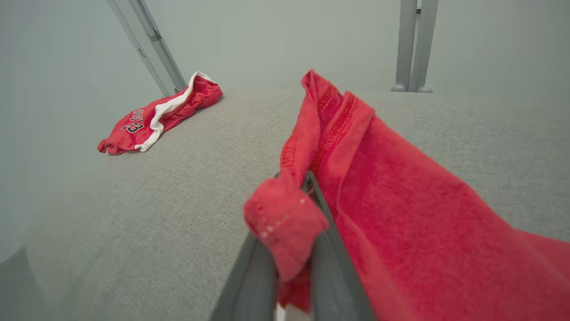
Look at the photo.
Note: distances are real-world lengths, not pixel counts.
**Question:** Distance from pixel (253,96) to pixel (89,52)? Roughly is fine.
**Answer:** Approximately 784 mm

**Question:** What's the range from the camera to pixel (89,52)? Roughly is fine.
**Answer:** Approximately 791 mm

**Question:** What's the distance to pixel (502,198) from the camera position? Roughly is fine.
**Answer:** Approximately 174 mm

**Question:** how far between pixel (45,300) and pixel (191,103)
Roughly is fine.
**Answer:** Approximately 377 mm

